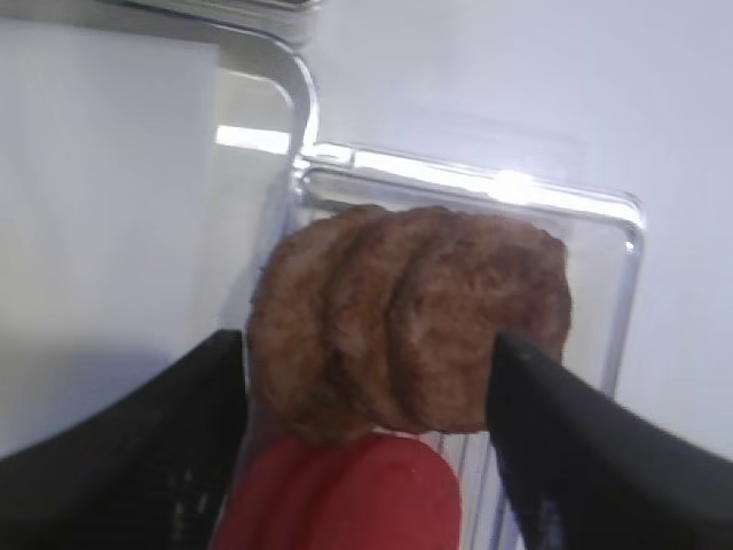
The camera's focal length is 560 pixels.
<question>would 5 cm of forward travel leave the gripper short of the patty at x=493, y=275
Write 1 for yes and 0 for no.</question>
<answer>1</answer>
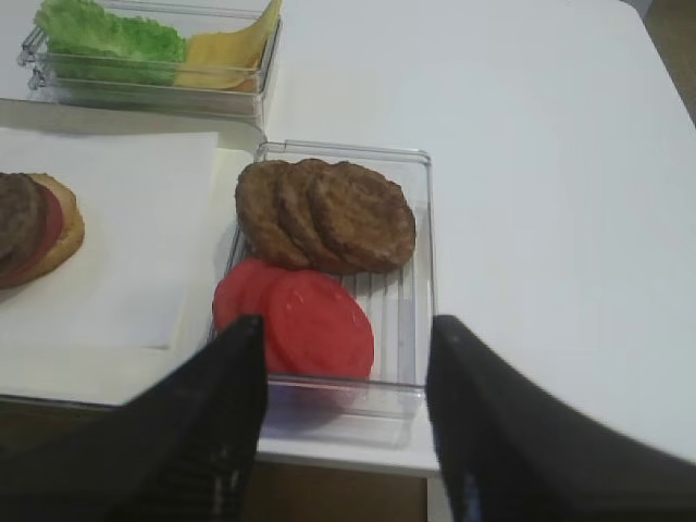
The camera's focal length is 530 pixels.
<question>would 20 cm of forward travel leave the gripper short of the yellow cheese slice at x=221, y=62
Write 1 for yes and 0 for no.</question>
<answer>1</answer>
